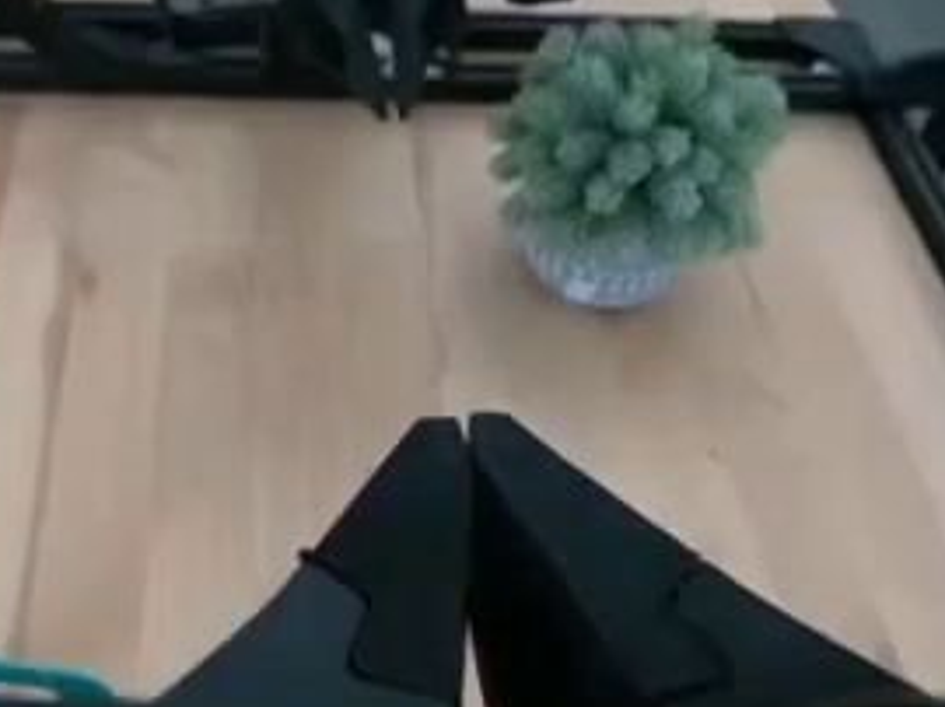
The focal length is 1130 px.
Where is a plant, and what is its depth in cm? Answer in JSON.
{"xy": [642, 124], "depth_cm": 51.4}
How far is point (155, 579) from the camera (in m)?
0.486
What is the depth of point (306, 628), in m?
0.064
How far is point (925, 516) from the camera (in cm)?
53.4
